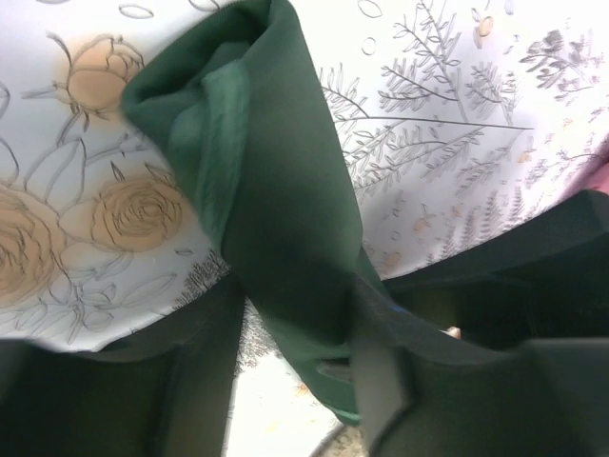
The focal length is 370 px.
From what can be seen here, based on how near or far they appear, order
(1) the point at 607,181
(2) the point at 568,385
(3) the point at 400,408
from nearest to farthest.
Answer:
(2) the point at 568,385 → (3) the point at 400,408 → (1) the point at 607,181

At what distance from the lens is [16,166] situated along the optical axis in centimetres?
9.0

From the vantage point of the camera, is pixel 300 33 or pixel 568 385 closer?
pixel 568 385

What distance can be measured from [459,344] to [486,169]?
0.168 m

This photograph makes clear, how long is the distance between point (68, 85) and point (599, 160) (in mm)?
376

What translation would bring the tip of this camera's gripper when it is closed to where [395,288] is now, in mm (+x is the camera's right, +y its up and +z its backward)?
(47, -8, -23)

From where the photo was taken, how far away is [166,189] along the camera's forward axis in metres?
0.114

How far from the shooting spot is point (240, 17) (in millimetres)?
98

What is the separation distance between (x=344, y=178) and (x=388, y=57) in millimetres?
47

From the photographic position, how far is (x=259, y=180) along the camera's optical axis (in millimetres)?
108

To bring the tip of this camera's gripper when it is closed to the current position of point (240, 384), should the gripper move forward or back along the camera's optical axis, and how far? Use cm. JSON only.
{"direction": "forward", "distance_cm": 4.4}

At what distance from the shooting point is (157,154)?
0.351 ft

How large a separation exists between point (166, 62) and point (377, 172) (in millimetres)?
99

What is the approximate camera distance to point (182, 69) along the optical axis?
96mm

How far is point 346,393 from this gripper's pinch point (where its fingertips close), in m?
0.076

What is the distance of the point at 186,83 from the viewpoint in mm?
98

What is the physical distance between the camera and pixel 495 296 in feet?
0.542

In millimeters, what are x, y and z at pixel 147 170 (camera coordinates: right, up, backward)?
(-43, 18, -108)

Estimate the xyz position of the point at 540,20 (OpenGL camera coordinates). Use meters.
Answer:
(0.112, 0.097, -0.169)

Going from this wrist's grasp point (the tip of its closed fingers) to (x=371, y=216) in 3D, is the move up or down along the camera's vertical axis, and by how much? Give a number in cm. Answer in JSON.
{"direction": "up", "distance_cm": 2.5}

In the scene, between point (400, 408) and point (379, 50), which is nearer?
point (400, 408)

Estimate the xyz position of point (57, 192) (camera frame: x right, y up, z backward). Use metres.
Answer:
(-0.064, 0.010, -0.098)

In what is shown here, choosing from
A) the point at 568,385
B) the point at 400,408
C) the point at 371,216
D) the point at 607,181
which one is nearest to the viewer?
the point at 568,385

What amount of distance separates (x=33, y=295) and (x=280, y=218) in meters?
0.077

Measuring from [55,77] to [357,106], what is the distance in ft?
0.310

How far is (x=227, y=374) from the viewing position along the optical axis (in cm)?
11.7

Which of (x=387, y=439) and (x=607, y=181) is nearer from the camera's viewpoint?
(x=387, y=439)
